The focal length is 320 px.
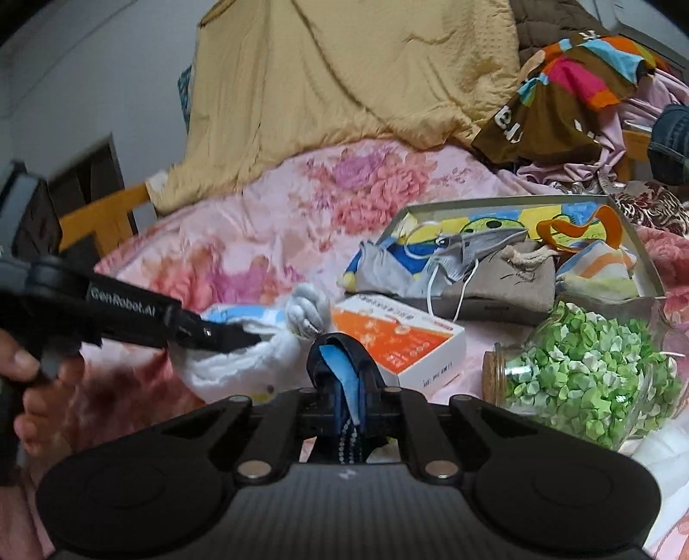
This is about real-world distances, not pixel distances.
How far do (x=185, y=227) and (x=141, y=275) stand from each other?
160 mm

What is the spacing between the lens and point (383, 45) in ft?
2.734

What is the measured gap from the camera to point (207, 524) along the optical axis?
3.9 centimetres

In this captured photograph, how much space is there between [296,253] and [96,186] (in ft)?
5.420

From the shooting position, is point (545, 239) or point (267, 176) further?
point (267, 176)

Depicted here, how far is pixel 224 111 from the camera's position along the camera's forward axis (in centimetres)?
96.7

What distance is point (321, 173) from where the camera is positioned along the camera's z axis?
0.746m

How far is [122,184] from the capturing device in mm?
1299

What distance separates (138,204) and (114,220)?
10.8cm

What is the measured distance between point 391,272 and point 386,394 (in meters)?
0.262

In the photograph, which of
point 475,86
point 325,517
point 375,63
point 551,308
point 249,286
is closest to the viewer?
point 325,517

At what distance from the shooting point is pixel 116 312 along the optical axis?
114 mm

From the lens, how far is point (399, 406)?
0.089 metres

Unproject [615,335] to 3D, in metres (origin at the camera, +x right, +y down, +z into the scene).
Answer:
(0.194, 0.026, 0.171)

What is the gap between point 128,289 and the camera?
120mm

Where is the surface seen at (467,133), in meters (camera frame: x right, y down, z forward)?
(0.290, -0.406, 0.669)

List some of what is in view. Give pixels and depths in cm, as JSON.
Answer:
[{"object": "yellow quilt", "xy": [345, 73], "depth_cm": 83.3}]

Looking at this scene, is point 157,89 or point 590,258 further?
point 157,89
